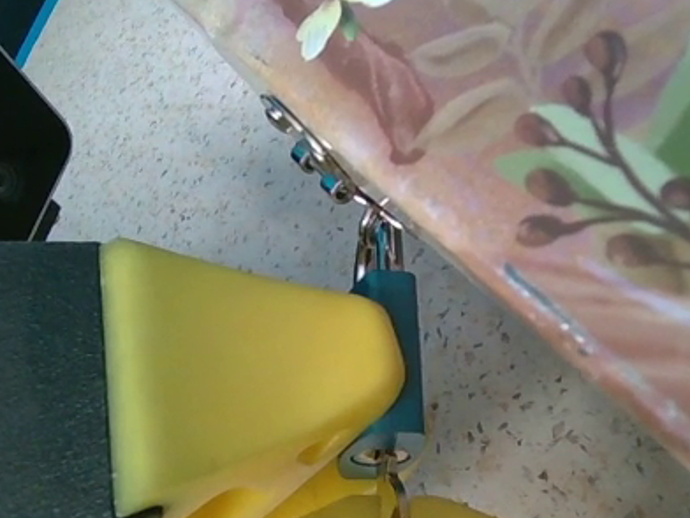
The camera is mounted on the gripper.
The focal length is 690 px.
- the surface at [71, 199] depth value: 0.373 metres.
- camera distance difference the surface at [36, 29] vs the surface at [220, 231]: 0.357 metres.
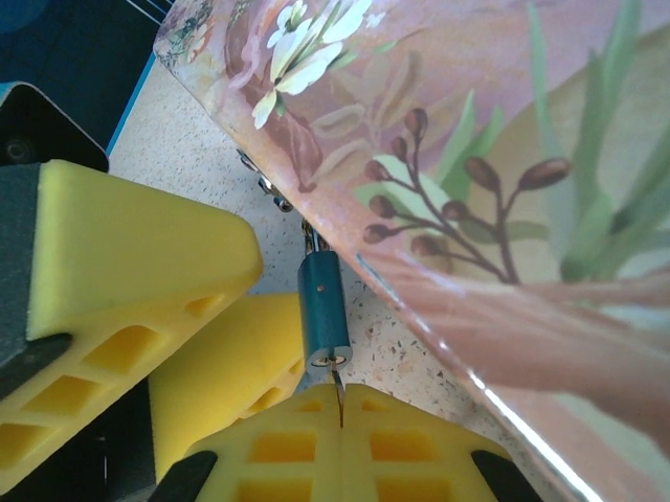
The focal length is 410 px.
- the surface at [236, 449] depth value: 0.065 metres.
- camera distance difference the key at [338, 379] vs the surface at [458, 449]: 0.028 metres.
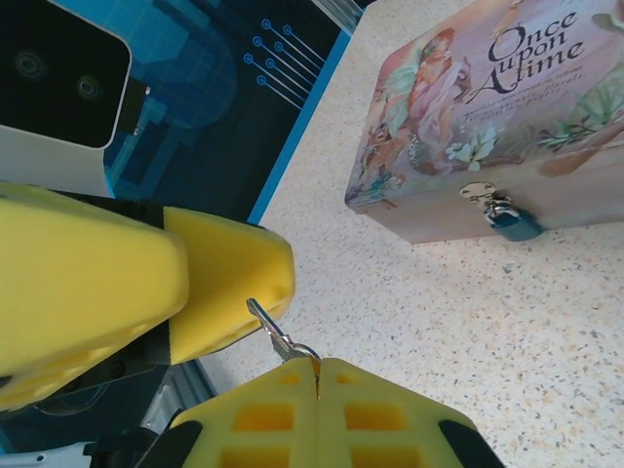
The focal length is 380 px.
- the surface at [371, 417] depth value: 0.073 metres.
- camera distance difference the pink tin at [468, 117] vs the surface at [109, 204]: 0.129 metres.
